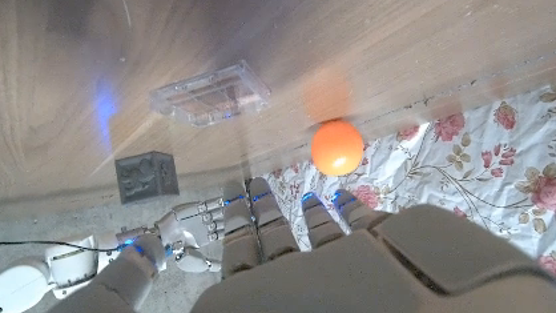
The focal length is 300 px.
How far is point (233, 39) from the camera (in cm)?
16.0
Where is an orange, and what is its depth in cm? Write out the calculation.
Location: (337, 143)
Edge pixels: (311, 147), (362, 147)
Size in the image = 362 - 311 = 51 px
True size ≈ 6.9 cm
Depth = focal length * true size / size in the image = 300 * 6.9 / 51 = 40.6 cm
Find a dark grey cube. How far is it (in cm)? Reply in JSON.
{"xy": [146, 179], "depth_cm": 37.4}
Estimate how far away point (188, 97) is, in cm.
21.0
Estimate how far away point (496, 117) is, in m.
0.58
